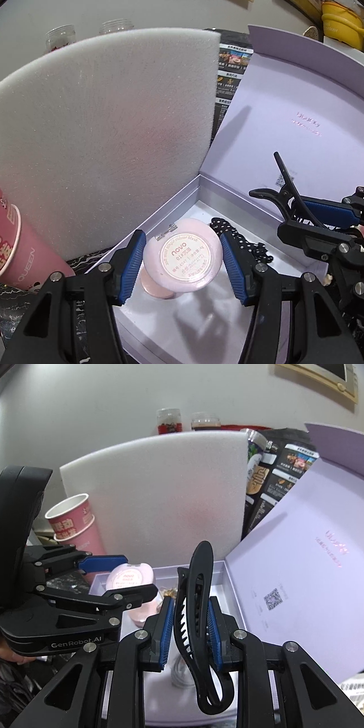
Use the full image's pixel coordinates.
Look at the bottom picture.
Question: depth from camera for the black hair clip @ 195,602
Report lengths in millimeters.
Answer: 104 mm

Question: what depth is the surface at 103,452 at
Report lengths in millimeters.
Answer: 212 mm

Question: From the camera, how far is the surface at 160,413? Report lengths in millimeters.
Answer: 318 mm

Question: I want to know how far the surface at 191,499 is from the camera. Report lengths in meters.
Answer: 0.223 m

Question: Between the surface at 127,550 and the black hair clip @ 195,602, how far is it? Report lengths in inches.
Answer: 9.3 in

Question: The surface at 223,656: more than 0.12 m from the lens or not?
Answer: nope

